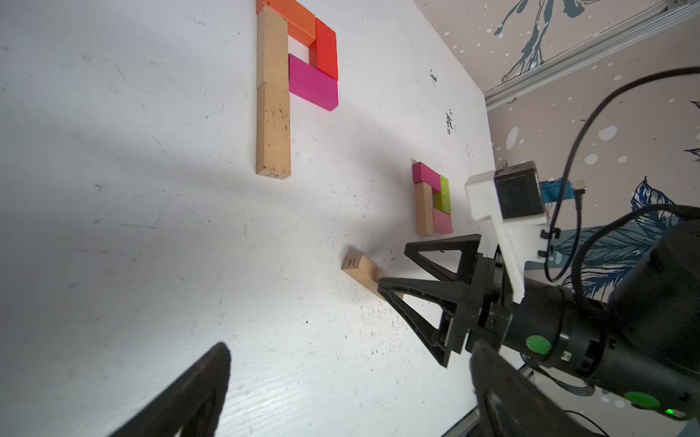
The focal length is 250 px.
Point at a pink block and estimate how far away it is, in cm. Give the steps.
Location: (312, 84)
Opposite edges: (289, 72), (338, 99)
Span in pixels = sqrt((338 - 289)**2 + (99 - 72)**2) = 56 px
True span ~ 5.7 cm
Distance = focal length * true span / span in pixels = 250 * 5.7 / 56 = 25.4 cm
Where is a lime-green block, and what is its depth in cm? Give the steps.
Location: (441, 197)
Opposite edges: (442, 176), (442, 211)
Span in pixels = 211 - 176 = 35 px
True span ~ 5.8 cm
Distance = focal length * true span / span in pixels = 250 * 5.8 / 35 = 41.4 cm
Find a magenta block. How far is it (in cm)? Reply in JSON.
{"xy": [443, 219], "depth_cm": 39.4}
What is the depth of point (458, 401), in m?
0.358
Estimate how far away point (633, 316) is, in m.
0.148
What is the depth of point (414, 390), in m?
0.295
